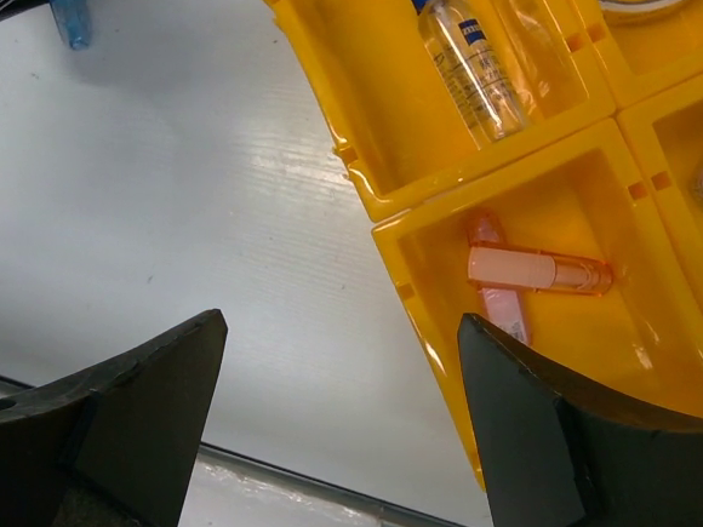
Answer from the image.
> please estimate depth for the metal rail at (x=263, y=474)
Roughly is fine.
34 cm
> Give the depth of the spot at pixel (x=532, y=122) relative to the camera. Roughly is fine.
27 cm
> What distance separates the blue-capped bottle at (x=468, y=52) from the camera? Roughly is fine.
25 cm
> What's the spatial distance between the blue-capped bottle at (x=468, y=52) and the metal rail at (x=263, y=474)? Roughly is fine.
31 cm
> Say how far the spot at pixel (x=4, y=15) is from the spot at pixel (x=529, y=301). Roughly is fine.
37 cm
